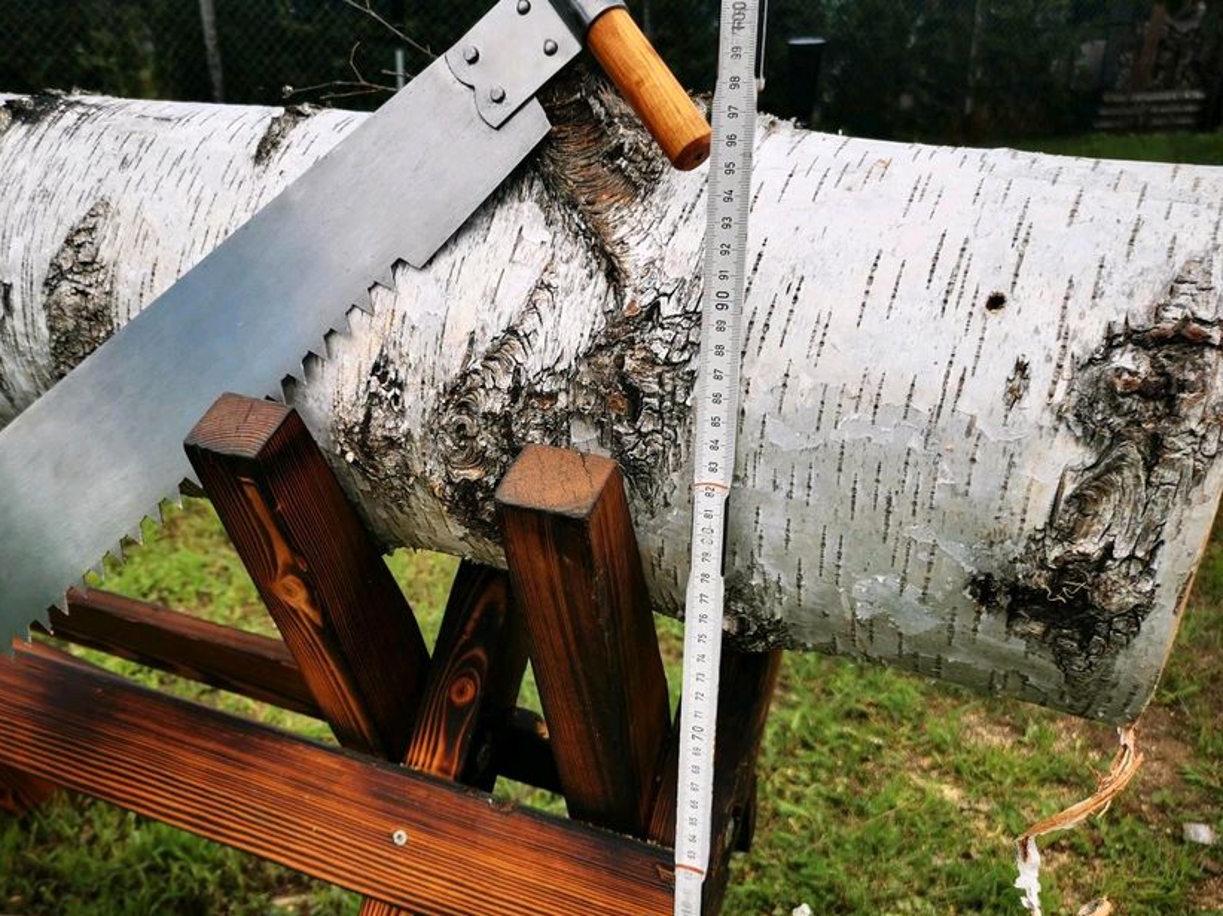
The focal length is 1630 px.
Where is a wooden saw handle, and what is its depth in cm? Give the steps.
Location: (650, 88)
Opposite edges: (600, 17), (701, 162)
Apparent size = sqrt((701 - 600)^2 + (162 - 17)^2) = 177 px
Physical size ≈ 7.7 cm
Depth = focal length * physical size / apparent size = 1630 * 7.7 / 177 = 70.9 cm
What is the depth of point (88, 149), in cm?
84.4
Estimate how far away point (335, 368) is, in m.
0.77
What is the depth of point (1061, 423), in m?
0.63
